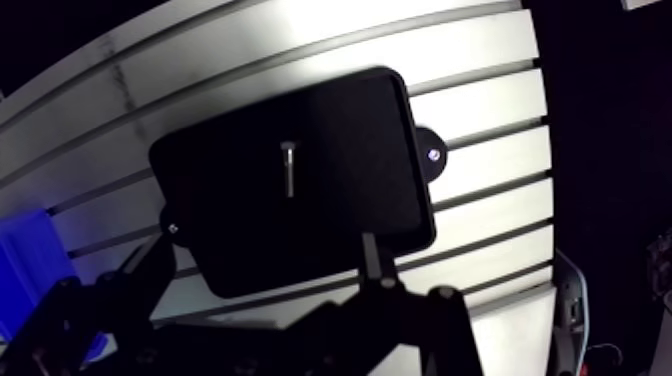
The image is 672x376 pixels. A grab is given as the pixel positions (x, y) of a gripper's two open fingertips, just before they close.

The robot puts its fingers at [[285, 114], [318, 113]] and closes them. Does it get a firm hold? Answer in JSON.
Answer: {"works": false, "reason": "misses"}

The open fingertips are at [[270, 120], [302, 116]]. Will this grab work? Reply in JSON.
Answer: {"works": false, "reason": "misses"}

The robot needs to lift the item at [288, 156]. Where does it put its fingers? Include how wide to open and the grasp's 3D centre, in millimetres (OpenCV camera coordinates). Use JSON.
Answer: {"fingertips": [[255, 158], [321, 171]], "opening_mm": 51, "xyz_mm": [-33, -25, 286]}

